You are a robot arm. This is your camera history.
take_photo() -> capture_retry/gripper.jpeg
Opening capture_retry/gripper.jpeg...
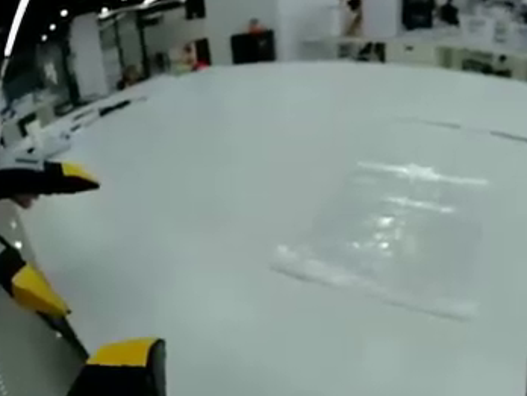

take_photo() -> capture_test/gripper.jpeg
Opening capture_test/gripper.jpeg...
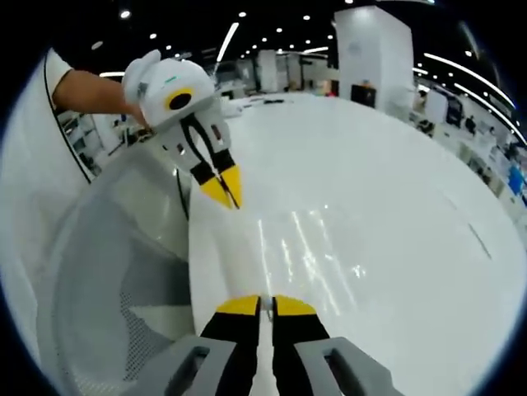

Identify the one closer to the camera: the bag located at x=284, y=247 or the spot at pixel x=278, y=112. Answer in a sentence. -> For the bag located at x=284, y=247 versus the spot at pixel x=278, y=112, closer to the camera is the bag located at x=284, y=247.
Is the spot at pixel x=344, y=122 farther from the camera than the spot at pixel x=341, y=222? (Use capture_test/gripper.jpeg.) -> yes
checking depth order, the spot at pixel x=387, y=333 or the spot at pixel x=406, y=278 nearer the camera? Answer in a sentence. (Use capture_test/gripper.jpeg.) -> Comparing how far the spot at pixel x=387, y=333 and the spot at pixel x=406, y=278 are from the camera, the nearer is the spot at pixel x=387, y=333.
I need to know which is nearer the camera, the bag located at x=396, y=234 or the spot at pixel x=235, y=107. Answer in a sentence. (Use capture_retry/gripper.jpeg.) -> Of the bag located at x=396, y=234 and the spot at pixel x=235, y=107, the lower depth value goes to the bag located at x=396, y=234.
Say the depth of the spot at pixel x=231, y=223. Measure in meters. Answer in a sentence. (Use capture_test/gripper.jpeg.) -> Looking through the camera, the spot at pixel x=231, y=223 is about 0.271 m away.
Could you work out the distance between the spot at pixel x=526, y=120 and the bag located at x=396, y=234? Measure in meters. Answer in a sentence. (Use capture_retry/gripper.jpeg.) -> In the real scene, the spot at pixel x=526, y=120 and the bag located at x=396, y=234 are separated by 0.474 m, point to point.
